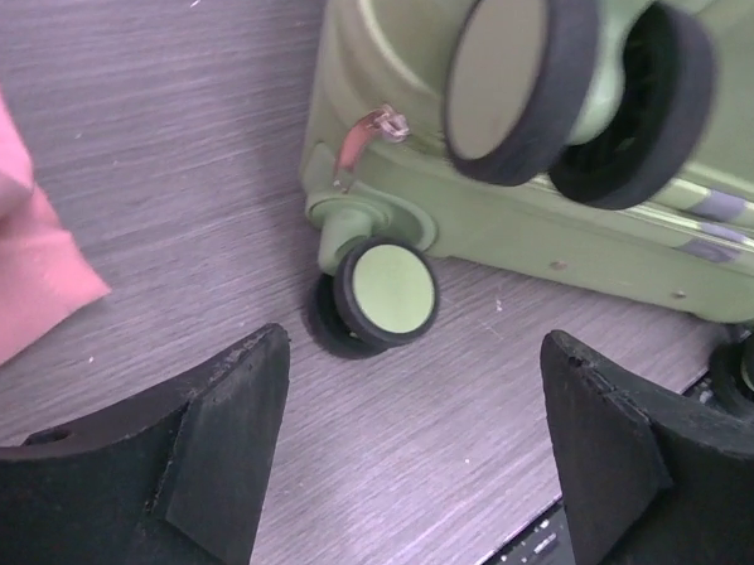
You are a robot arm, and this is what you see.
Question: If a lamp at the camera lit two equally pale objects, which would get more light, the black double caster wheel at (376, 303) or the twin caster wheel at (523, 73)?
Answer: the twin caster wheel

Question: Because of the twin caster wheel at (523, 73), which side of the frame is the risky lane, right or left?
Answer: right

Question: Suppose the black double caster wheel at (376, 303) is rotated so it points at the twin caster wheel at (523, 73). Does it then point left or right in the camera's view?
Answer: right

